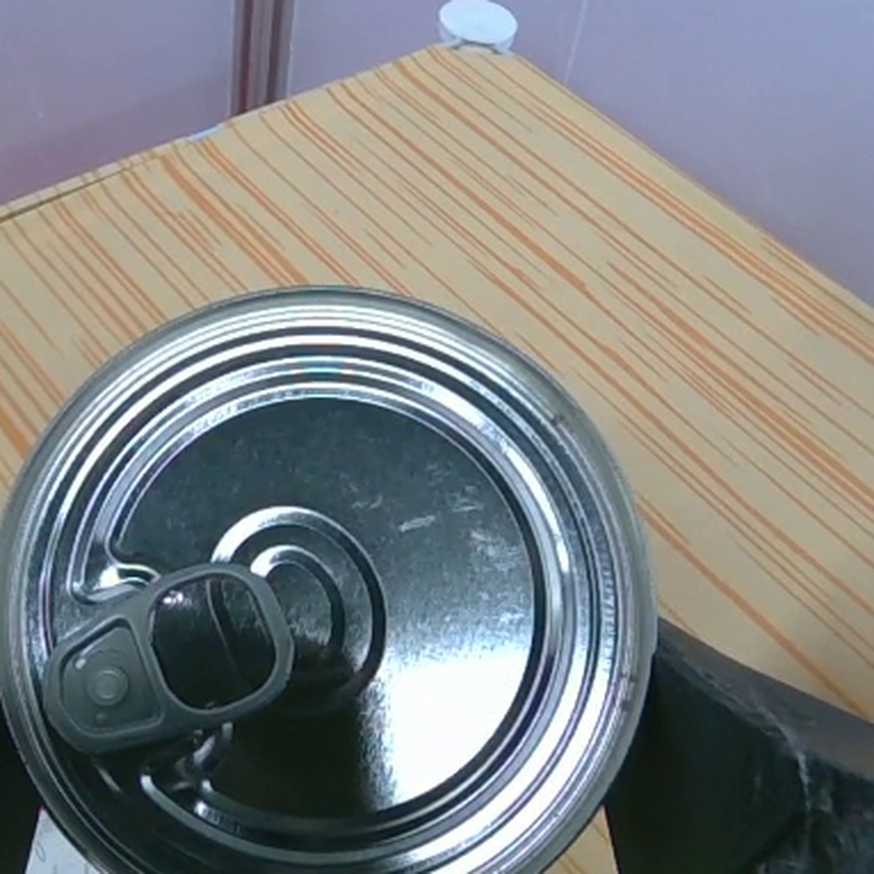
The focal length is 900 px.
Question: Taking error as where the robot ended minus where it should be, in image x increasing rightward: if it should be at the pull-tab but ended at the white corner knob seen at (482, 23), is the error positive or negative?
Answer: positive

Question: If the image were cropped to keep only x < width / 2, would the pull-tab be cut out?
Answer: no

Question: In a camera frame with z pointing forward, is the z-offset from the pull-tab to the white corner knob positive or negative?
Answer: positive

Question: Would the lens need a longer focus distance for the pull-tab than for the white corner knob?
Answer: no

